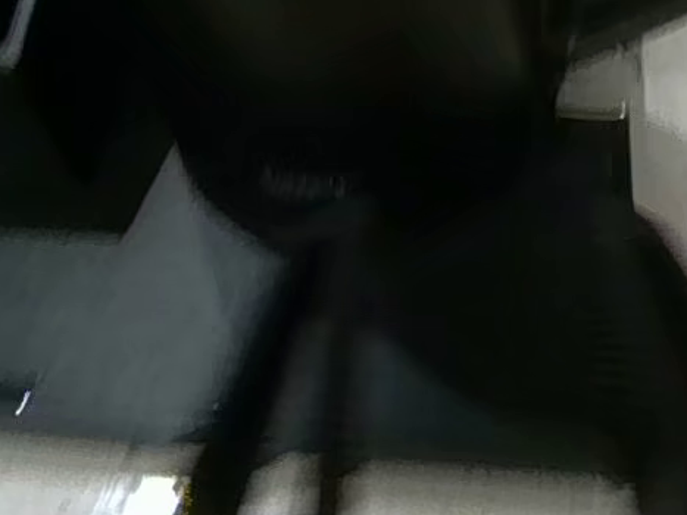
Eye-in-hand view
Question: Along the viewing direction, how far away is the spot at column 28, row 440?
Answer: 274 millimeters

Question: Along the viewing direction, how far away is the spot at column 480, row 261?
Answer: 297 millimeters

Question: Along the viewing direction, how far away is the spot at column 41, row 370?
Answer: 289 millimeters

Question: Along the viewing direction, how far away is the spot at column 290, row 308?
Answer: 107 millimeters

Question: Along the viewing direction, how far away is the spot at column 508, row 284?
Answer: 291 millimeters

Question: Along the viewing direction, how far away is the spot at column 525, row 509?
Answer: 248 millimeters

